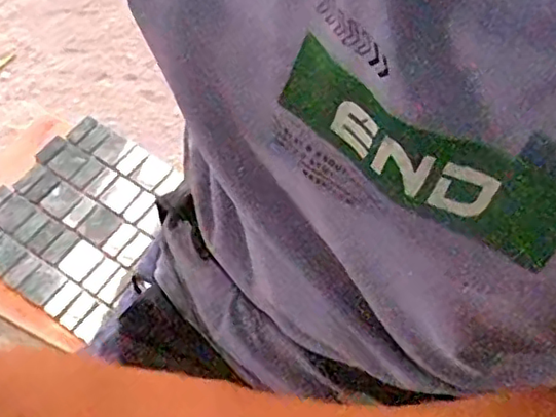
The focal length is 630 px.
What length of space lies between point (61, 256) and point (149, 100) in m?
0.322

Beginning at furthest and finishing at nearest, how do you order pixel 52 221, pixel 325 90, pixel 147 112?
pixel 147 112 > pixel 52 221 > pixel 325 90

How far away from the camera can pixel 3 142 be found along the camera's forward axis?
1.040 m

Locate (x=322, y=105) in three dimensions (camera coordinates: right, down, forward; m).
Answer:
(0.016, -0.037, 0.227)

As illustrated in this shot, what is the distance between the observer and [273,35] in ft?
0.749

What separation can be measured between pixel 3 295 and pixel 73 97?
384 millimetres

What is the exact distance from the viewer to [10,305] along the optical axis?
87.2cm

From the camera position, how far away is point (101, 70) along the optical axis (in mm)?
1142

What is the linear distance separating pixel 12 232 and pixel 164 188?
0.233 m

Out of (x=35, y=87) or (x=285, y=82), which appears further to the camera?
(x=35, y=87)

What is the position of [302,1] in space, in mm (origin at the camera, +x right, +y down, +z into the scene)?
(8, -69, 212)

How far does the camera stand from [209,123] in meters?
0.290

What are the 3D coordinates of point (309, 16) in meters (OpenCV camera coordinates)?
(0.011, -0.064, 0.212)

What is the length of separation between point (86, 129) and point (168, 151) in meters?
0.140

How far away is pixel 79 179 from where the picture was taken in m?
0.992

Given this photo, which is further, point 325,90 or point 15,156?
point 15,156

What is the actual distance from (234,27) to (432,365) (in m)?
0.175

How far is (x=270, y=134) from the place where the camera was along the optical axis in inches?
10.17

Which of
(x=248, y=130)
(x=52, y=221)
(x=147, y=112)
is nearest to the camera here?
(x=248, y=130)

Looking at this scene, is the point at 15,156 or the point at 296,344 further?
the point at 15,156

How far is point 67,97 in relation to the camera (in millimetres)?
1100

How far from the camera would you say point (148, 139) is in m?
1.046

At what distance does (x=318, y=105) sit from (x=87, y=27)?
3.543ft
